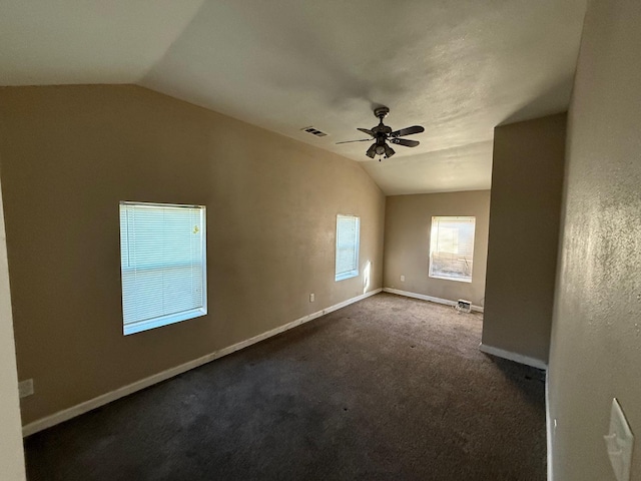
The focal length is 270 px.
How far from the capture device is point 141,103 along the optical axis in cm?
243

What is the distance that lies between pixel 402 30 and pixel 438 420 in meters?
2.84

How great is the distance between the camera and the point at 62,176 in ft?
6.70

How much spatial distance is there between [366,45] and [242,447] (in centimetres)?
289

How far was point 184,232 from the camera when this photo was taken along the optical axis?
287 cm

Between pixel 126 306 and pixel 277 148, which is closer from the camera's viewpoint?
pixel 126 306

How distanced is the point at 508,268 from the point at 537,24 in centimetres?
242

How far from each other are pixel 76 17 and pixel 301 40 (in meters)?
1.21

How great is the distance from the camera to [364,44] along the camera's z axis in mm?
1854

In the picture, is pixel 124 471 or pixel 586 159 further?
pixel 124 471

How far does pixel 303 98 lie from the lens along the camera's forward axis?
2643 mm

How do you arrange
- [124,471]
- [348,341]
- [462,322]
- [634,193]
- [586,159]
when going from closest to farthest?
[634,193]
[586,159]
[124,471]
[348,341]
[462,322]

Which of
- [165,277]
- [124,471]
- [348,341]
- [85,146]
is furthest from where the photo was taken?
[348,341]

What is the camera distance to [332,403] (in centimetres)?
238

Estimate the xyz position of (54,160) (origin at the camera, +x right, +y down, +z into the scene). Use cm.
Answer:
(-196, -59, 201)

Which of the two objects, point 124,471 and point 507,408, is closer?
point 124,471

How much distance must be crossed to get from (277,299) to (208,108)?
2.48 meters

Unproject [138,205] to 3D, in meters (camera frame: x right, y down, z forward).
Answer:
(-1.66, -0.32, 2.49)

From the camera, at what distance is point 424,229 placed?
5.71 metres

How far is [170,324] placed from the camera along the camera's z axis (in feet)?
8.87

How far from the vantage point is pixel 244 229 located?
3340 mm

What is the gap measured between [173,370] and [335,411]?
166cm

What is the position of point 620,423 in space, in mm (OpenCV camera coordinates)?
(598, 364, 544)
